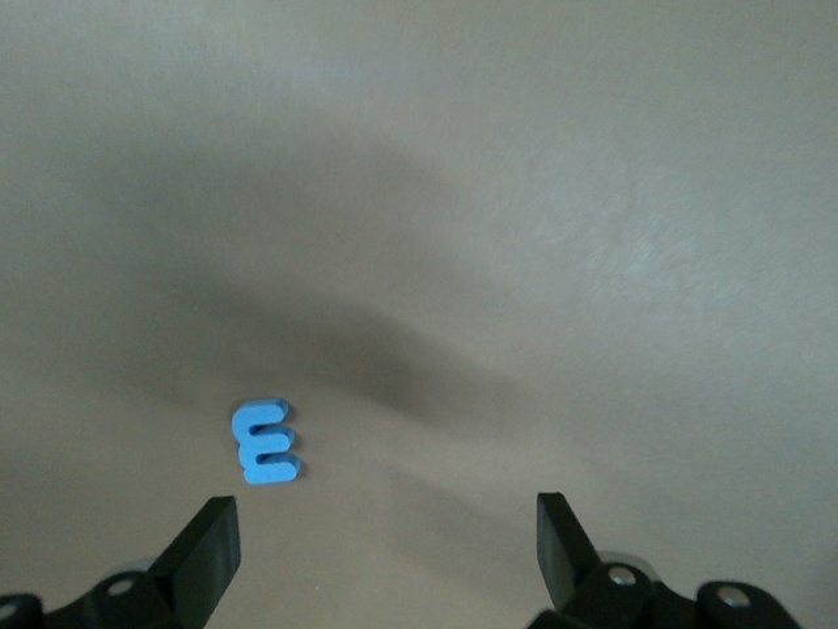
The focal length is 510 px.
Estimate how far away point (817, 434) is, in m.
0.217
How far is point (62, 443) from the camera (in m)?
0.232
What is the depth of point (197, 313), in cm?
21.6
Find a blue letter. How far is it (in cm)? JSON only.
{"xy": [265, 443], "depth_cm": 22.0}
